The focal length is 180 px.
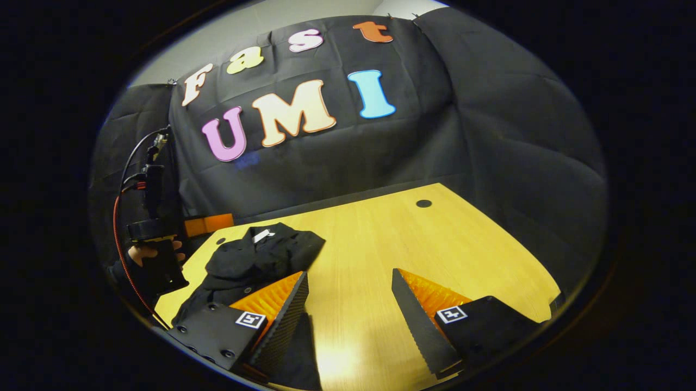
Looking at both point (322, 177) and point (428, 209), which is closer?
point (428, 209)

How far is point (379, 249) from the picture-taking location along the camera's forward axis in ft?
1.317

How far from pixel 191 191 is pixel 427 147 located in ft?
4.702

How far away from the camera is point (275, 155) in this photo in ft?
2.590

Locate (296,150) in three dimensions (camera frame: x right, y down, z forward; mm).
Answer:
(-226, -334, 781)

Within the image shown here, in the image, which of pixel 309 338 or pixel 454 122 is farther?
pixel 454 122

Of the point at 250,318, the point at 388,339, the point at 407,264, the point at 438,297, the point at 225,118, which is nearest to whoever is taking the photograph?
the point at 250,318

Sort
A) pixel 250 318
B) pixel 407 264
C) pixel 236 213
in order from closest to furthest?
pixel 250 318, pixel 407 264, pixel 236 213

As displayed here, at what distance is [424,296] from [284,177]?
869mm

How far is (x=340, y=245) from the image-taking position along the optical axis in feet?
1.514

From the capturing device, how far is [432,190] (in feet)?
2.017

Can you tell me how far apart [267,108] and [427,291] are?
945 millimetres

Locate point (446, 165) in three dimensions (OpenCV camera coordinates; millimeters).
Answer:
(542, -283, 810)

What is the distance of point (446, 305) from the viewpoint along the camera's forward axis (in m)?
0.081

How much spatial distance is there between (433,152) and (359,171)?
0.403 m

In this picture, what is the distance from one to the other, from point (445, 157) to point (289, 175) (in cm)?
80.4

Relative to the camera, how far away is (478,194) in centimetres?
79.4

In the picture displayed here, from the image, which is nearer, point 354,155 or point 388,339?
point 388,339

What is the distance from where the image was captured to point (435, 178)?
2.785 feet

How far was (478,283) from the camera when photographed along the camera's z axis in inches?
8.82

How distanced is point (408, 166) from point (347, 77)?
0.584 metres

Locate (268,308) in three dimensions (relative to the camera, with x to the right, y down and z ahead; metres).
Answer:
(-0.046, 0.066, 0.086)

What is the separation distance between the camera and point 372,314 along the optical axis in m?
0.244
